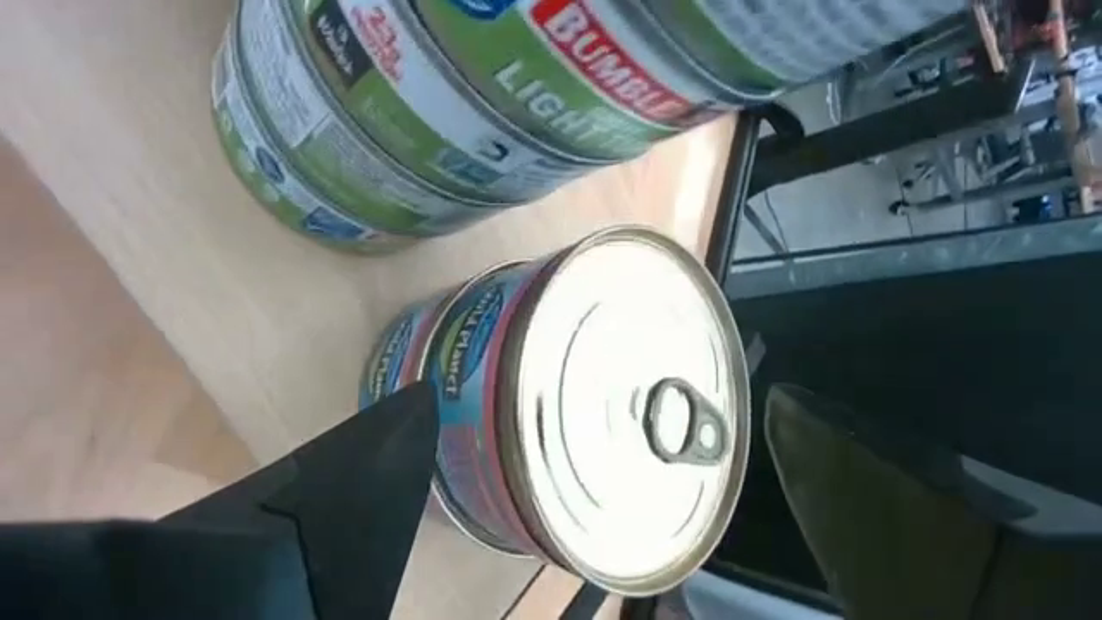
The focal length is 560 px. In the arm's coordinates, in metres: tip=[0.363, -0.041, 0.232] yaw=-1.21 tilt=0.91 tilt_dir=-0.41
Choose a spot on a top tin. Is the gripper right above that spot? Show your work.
Top tin: at (601, 414)
Going straight down, the gripper lands at: (568, 412)
Offset right in the picture ≈ 0.010 m
Offset up in the picture ≈ 0.001 m
Picture right, in the arm's axes = (cos(yaw), sin(yaw)) = (cos(-1.21), sin(-1.21)) = (0.353, -0.936)
Picture up, in the arm's axes = (-sin(yaw), cos(yaw)) = (0.936, 0.353)
Move = offset right × picture right + offset up × picture up = 0.010 × (0.353, -0.936) + 0.001 × (0.936, 0.353) = (0.004, -0.009) m
Target = tip + move = (0.363, -0.041) + (0.004, -0.009) = (0.367, -0.050) m
Distance to move = √(0.004² + (-0.009)²) = 0.010 m
Lined up (within 0.02 m)? 0.010 < 0.02, so yes
